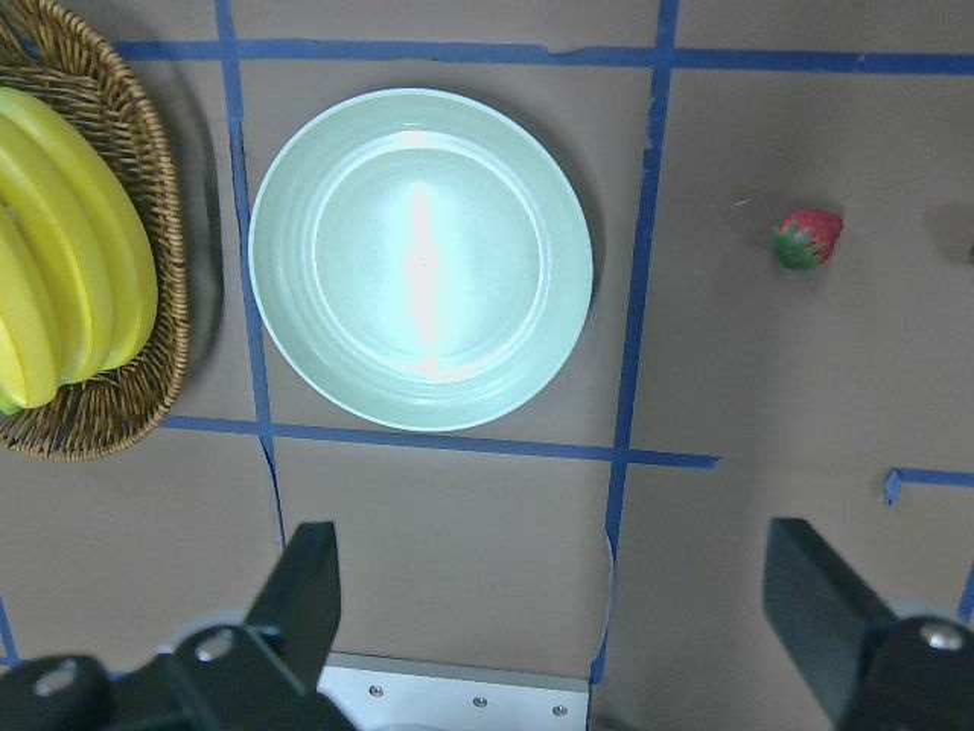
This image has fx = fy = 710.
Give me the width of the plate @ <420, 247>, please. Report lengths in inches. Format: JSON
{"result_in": 7.7}
